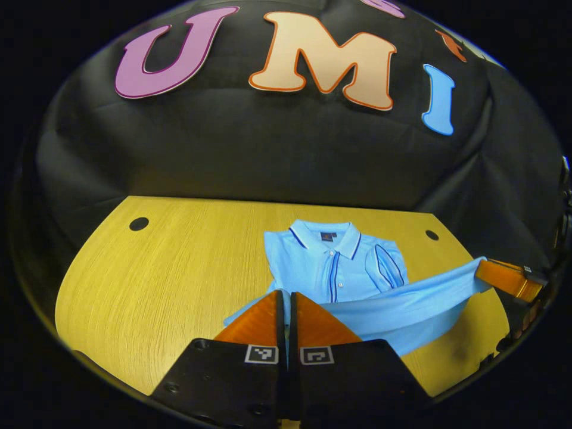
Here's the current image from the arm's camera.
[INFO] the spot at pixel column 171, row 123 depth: 32.3 cm
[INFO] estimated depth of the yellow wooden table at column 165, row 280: 26.0 cm
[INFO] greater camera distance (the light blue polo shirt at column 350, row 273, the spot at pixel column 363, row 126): the spot at pixel column 363, row 126
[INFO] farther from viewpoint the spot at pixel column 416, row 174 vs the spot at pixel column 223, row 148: the spot at pixel column 416, row 174
